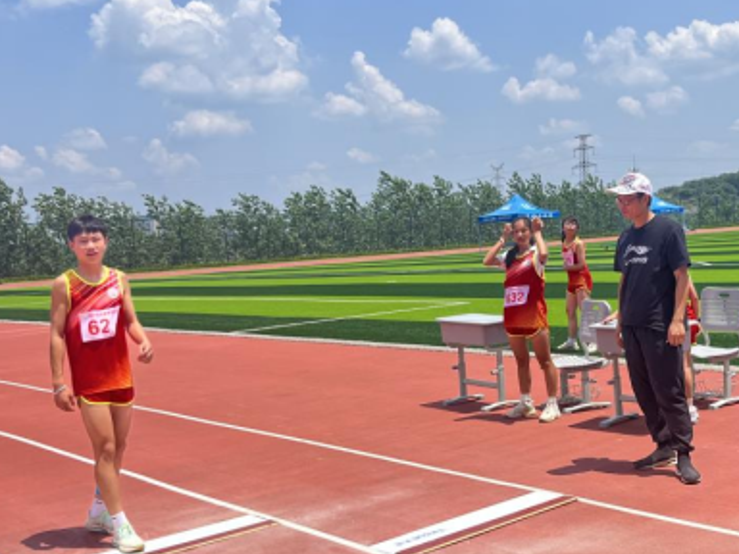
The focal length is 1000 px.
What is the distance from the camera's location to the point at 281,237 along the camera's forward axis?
251 ft

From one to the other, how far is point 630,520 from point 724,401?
4.20m

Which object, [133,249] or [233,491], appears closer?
[233,491]

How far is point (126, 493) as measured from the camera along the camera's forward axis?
850 cm

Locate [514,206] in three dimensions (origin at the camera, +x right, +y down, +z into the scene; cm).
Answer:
(633, -304, 4336)

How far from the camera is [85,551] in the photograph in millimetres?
6955

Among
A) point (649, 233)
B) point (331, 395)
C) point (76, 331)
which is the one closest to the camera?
point (76, 331)

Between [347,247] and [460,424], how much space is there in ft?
228

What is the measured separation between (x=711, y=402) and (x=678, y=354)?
3039 mm

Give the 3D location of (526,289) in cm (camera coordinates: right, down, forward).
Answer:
(160, 13, 1010)

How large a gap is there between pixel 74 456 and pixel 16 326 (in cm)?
1862

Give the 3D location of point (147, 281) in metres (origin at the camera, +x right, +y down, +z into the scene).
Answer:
(-12.01, 0.29, 54.54)

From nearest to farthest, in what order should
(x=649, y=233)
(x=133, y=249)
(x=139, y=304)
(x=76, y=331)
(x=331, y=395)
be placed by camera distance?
1. (x=76, y=331)
2. (x=649, y=233)
3. (x=331, y=395)
4. (x=139, y=304)
5. (x=133, y=249)

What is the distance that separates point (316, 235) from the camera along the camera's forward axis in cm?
7870

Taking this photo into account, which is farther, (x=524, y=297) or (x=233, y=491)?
(x=524, y=297)

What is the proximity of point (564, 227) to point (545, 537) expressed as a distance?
8728mm

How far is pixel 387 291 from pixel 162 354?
1508 cm

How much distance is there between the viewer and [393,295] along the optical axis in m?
30.8

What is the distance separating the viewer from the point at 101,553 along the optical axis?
22.6 feet

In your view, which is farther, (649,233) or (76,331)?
(649,233)

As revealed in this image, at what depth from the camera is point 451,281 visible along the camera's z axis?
119ft

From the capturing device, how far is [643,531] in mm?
6573

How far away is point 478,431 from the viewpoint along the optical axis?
1011 cm
